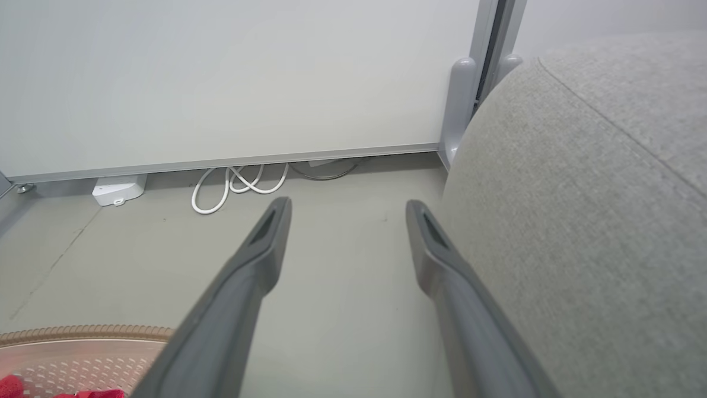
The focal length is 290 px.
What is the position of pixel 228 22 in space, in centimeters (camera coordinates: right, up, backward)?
(-18.1, 25.4, -40.4)

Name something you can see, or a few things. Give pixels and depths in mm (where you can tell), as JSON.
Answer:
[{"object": "grey post", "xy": [461, 106], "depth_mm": 513}, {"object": "seat", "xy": [596, 218], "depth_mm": 131}, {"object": "coiled white cable", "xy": [234, 185]}, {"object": "small white box", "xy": [118, 189], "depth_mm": 596}]

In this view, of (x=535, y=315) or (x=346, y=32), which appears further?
(x=346, y=32)

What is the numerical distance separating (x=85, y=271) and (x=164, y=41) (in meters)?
0.411

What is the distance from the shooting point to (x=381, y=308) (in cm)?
42.3

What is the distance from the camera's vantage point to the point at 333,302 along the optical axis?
0.432 meters

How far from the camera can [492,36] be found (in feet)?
1.480

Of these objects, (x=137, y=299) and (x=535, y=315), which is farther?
(x=137, y=299)

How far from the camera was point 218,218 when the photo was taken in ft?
1.853

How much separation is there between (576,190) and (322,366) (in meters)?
0.348

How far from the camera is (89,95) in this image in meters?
0.461

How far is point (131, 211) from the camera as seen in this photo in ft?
1.929

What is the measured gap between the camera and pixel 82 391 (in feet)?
1.006

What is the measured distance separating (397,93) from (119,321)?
0.563 m

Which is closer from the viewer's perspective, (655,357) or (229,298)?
(229,298)

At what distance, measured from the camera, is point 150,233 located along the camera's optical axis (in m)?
0.543

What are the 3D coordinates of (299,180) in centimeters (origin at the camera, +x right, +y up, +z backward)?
(-11.9, 4.0, -63.6)

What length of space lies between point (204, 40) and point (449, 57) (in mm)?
379
